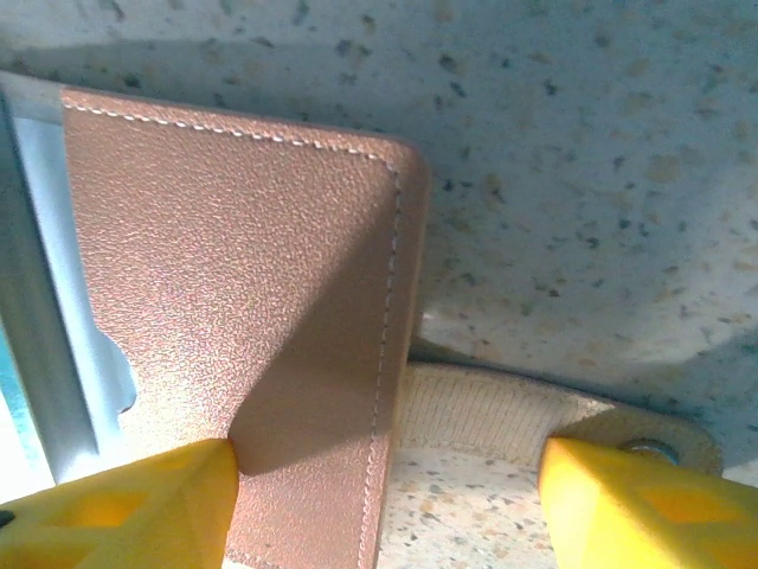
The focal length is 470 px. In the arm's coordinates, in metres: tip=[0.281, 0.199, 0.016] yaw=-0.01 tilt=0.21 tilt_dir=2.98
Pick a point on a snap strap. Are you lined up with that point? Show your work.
Snap strap: pixel (521, 415)
Spot straight below the gripper: (387, 461)
Offset right in the picture ≈ 0.025 m
Offset up in the picture ≈ 0.011 m
Picture right, in the arm's axes = (cos(yaw), sin(yaw)) = (cos(-0.01), sin(-0.01)) = (1.000, -0.010)
Picture up, in the arm's axes = (-sin(yaw), cos(yaw)) = (0.010, 1.000)
Move = offset right · picture right + offset up · picture up = 0.025 · (1.000, -0.010) + 0.011 · (0.010, 1.000) = (0.025, 0.011) m
New position = tip + move = (0.281, 0.199) + (0.025, 0.011) = (0.306, 0.210) m
Distance to move = √(0.025² + 0.011²) = 0.027 m
Lined up (within 0.02 m)? 0.027 ≥ 0.02, so no
